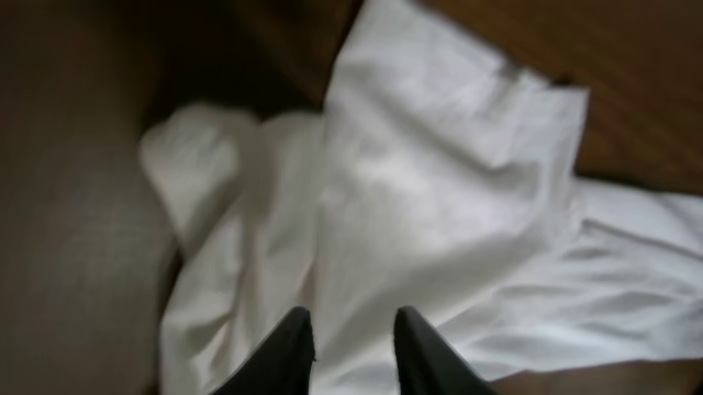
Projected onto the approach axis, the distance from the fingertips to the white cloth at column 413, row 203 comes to 4.1 inches.
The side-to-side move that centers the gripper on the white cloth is 1.3 inches right.
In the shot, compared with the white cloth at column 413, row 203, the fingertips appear lower.
